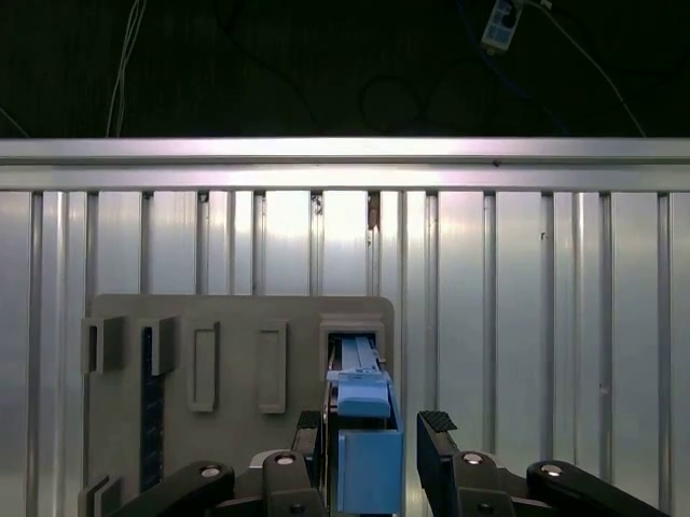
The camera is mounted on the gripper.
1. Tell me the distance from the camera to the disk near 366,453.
13.6 centimeters
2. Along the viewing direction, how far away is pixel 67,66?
117.1 centimeters
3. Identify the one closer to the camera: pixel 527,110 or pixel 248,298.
Pixel 248,298
